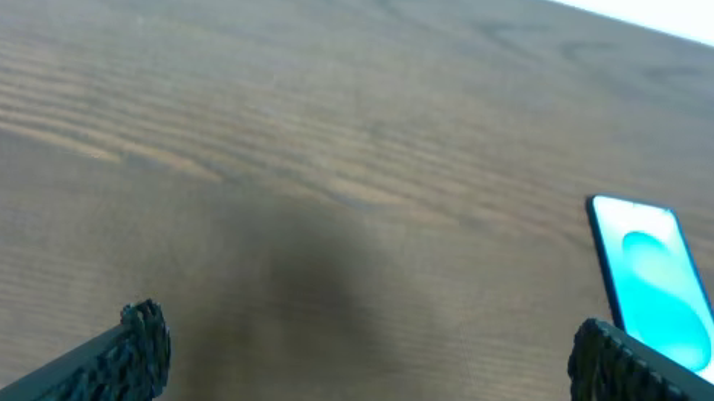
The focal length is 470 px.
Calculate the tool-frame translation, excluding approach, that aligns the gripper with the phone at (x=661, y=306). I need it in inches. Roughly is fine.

right: 8 / down: 6

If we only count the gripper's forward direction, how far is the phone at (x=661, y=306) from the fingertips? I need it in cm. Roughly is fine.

17

